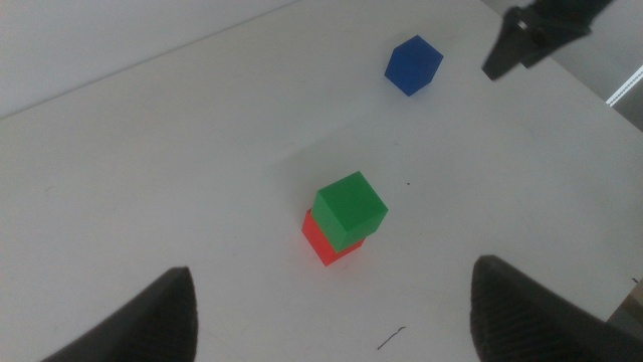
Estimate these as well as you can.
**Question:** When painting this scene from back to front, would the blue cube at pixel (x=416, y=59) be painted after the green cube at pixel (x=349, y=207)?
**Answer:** no

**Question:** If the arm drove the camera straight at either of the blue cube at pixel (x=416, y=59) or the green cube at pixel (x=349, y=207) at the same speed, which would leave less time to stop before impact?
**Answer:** the green cube

